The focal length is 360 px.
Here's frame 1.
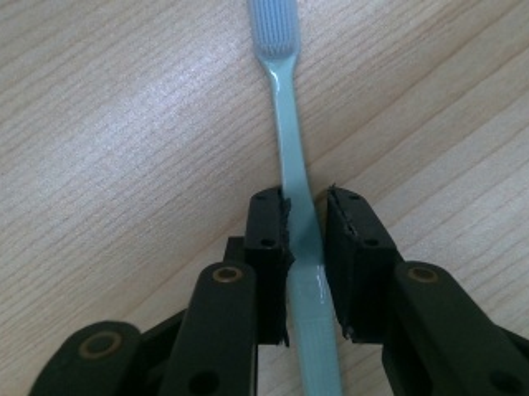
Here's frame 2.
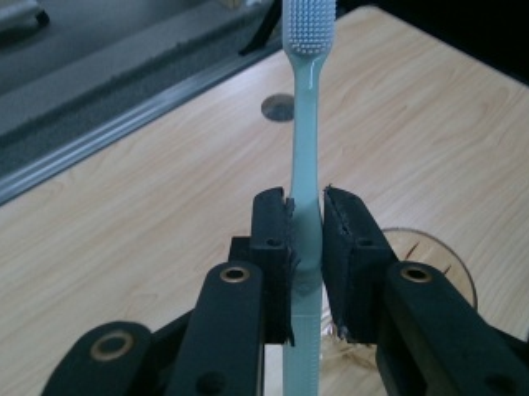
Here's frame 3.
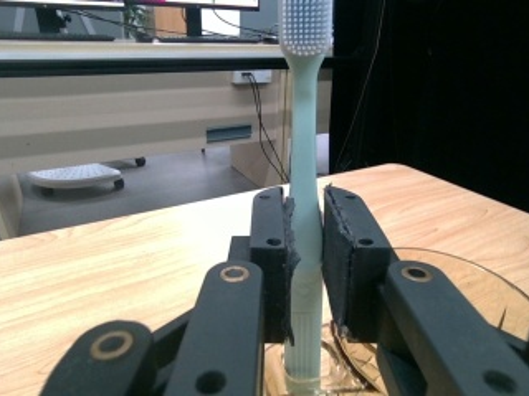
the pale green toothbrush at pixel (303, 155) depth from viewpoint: 3.8 inches
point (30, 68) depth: 35.5 inches
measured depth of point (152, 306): 10.8 inches
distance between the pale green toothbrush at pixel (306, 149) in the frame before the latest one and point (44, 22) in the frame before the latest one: 77.4 inches
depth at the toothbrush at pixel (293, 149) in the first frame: 4.0 inches
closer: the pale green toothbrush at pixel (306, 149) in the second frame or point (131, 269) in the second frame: The pale green toothbrush at pixel (306, 149) in the second frame
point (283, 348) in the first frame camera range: 4.1 inches
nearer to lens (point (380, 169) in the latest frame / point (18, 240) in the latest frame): Point (18, 240) in the latest frame
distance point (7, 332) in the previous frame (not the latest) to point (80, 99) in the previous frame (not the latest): 47.7 inches
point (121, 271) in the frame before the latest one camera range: 13.0 inches
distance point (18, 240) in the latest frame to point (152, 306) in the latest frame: 7.2 inches
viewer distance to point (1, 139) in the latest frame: 46.5 inches
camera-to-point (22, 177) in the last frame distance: 72.7 inches
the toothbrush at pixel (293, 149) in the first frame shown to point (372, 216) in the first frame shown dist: 1.3 inches
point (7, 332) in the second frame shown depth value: 12.0 inches
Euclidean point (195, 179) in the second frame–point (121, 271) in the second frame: 4.6 inches
